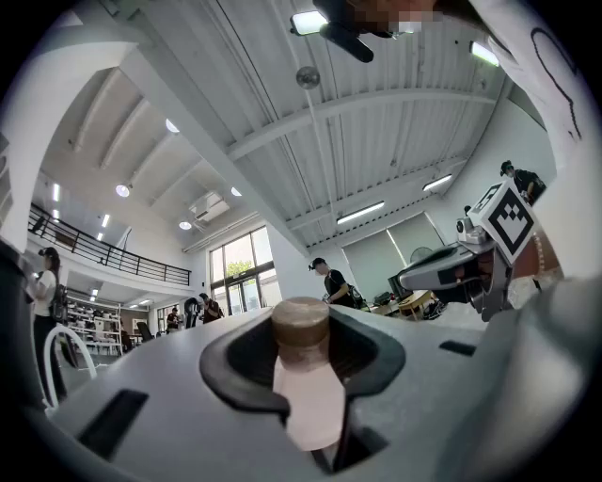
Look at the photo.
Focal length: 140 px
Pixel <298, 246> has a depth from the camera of 4.0 metres.
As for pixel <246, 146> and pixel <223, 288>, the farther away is pixel <223, 288>.
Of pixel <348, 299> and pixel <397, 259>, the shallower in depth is pixel <348, 299>.
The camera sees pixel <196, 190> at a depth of 5.0 metres.
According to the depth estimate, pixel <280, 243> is 5.4 metres from the camera.
